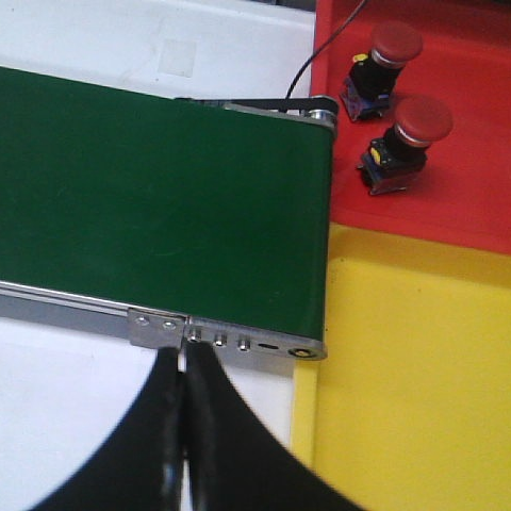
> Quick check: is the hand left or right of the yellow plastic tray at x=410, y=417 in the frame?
left
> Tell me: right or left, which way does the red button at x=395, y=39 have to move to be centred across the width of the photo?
left
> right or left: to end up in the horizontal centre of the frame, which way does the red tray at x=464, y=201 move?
left
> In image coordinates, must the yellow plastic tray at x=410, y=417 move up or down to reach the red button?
up
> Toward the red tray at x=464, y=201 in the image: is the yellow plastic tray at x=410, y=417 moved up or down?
up
